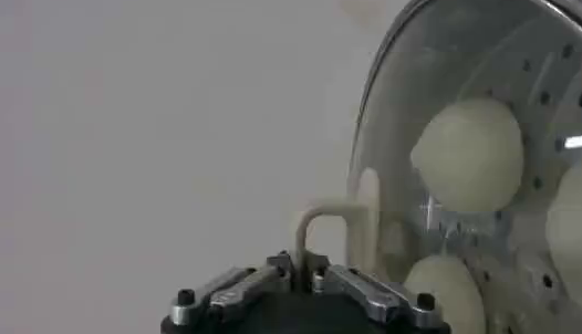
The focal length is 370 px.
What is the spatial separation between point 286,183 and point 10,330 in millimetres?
431

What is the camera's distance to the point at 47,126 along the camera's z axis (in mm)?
499

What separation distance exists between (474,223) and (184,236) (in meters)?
0.381

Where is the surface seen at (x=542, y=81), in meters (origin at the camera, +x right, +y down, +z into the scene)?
(0.132, -0.045, 0.195)

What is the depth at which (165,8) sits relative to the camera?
20.61 inches

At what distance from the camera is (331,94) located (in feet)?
1.765

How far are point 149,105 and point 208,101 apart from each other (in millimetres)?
84

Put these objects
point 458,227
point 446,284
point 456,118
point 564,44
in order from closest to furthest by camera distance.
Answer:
point 564,44, point 456,118, point 446,284, point 458,227

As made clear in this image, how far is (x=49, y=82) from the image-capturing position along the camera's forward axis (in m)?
0.502

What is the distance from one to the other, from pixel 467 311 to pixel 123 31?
0.536 metres

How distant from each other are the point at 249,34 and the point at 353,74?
0.164m

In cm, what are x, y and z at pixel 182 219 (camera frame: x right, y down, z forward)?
(-15.5, 7.4, 51.1)

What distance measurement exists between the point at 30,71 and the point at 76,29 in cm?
8.8

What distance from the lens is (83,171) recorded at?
19.71 inches

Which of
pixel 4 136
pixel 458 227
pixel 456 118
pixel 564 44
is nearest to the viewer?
pixel 564 44

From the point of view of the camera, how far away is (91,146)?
0.503 metres

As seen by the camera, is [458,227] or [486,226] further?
[458,227]

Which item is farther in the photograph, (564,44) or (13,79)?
(13,79)

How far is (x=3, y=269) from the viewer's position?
1.597ft

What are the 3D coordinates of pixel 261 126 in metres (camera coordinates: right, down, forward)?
(-0.043, -0.058, 0.527)

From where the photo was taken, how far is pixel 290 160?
0.530 meters

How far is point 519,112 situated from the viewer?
0.212 metres

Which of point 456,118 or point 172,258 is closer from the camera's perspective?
point 456,118
